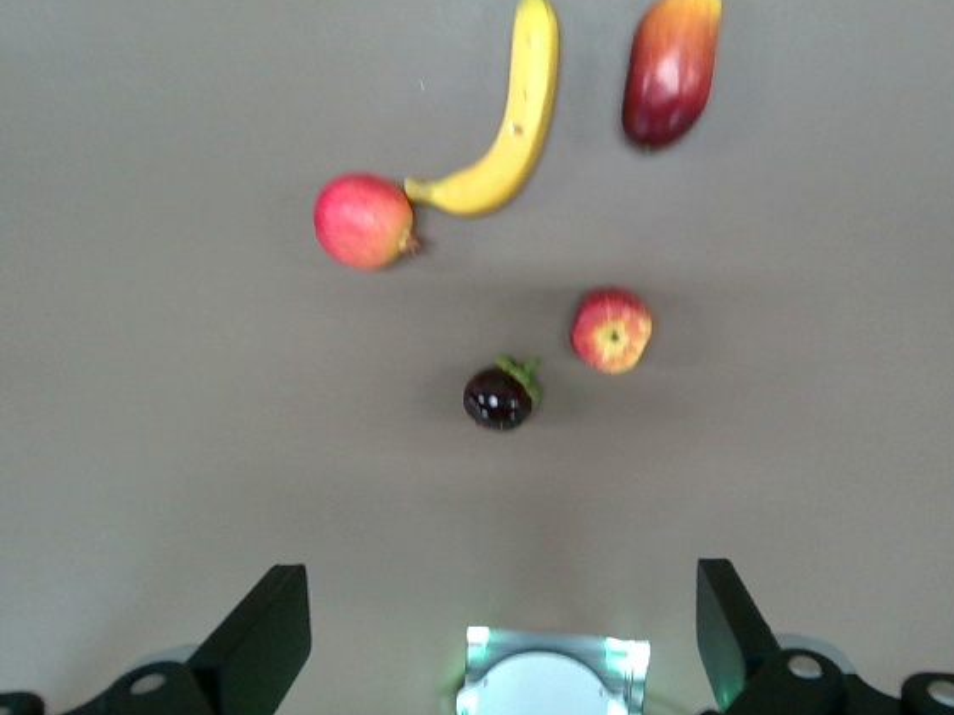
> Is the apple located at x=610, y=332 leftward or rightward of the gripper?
That's right.
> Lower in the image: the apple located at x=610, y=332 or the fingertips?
The fingertips are lower in the image.
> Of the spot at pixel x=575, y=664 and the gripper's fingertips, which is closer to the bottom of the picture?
The spot at pixel x=575, y=664 is nearer the bottom of the picture than the gripper's fingertips.
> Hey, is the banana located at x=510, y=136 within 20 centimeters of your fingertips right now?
No.
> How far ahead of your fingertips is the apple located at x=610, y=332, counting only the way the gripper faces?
Close to 36.9 centimeters.
